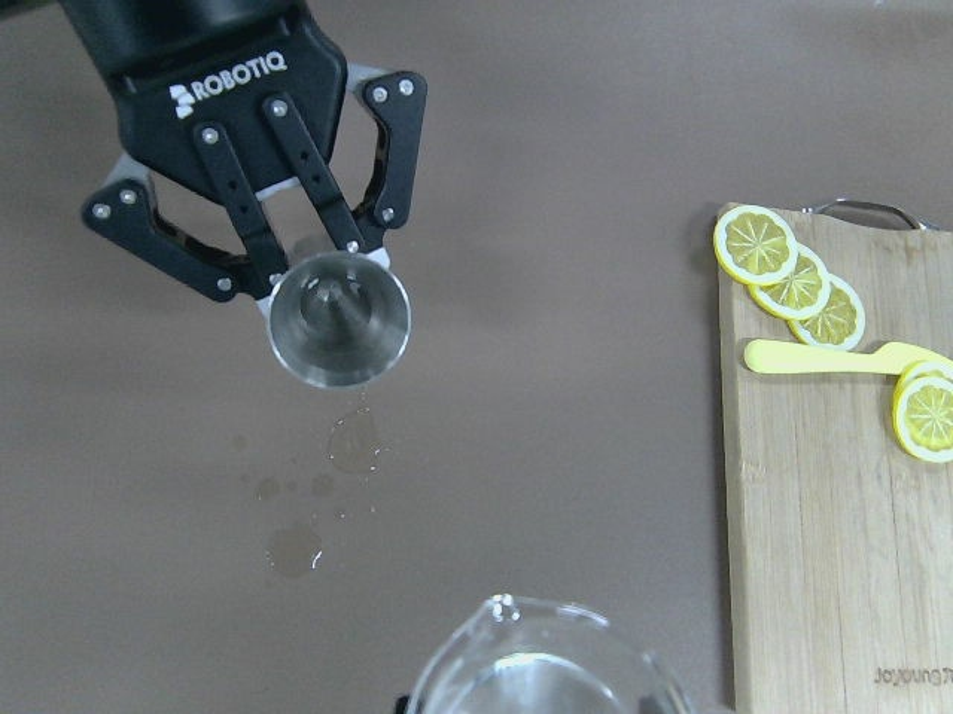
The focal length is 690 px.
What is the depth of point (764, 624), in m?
0.412
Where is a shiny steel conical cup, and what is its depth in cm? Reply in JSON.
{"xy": [338, 319], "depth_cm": 23.6}
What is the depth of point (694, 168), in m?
0.496
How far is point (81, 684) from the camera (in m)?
0.352
